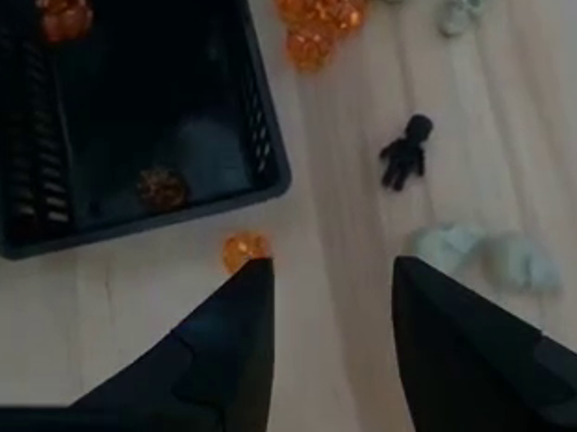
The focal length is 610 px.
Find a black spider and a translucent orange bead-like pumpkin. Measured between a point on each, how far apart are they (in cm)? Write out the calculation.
Black spider: at (401, 152), depth ≈ 27.0 cm
Translucent orange bead-like pumpkin: at (310, 38), depth ≈ 28.6 cm
Gap in the image plane ≈ 6.8 cm
Depth gap = 28.6 - 27.0 = 1.6 cm
Distance = sqrt(gap in the image plane^2 + depth gap^2) = sqrt(6.8^2 + 1.6^2) = 7.0 cm
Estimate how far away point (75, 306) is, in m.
0.269
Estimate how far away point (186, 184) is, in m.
0.277
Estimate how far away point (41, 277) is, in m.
0.273
